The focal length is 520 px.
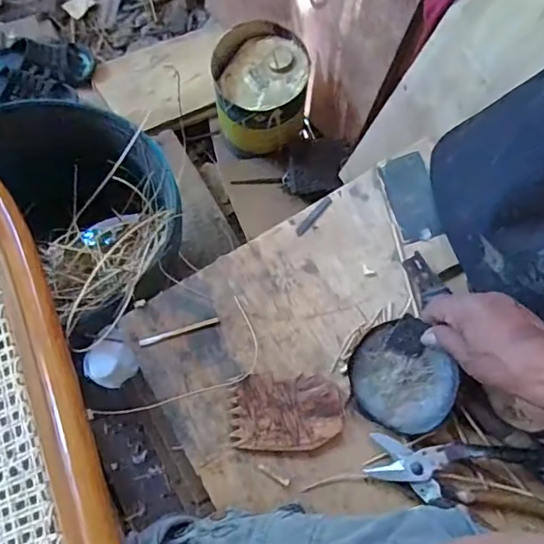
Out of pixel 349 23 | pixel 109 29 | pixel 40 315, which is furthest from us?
pixel 109 29

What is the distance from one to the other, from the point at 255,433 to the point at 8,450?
0.675ft

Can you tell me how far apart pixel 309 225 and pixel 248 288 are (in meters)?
0.095

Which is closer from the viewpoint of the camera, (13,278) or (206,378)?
(13,278)

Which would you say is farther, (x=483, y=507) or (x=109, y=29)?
(x=109, y=29)

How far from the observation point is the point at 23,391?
1.425ft

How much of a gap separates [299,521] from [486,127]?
38.3cm

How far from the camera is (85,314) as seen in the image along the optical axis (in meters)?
0.526

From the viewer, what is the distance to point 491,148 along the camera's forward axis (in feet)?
1.531

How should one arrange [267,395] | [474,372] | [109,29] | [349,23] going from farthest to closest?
[109,29], [349,23], [267,395], [474,372]

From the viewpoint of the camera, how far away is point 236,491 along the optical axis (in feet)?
1.570

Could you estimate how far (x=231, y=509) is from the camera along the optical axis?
0.464 metres

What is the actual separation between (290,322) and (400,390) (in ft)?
0.405

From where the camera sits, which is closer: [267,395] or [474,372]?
[474,372]

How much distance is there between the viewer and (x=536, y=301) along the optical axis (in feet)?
1.463

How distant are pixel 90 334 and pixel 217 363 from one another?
0.131 metres

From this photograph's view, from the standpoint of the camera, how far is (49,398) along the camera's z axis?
1.390 ft

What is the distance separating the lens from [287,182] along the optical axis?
0.958 meters

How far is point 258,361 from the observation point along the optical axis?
20.15 inches

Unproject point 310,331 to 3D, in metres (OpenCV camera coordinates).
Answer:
(0.039, 0.059, 0.525)

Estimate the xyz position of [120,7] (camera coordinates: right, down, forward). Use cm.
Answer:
(-37.6, -65.6, 128.5)

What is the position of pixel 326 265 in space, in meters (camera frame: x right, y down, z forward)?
(0.057, -0.006, 0.548)

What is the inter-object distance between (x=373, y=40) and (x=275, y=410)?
2.044ft
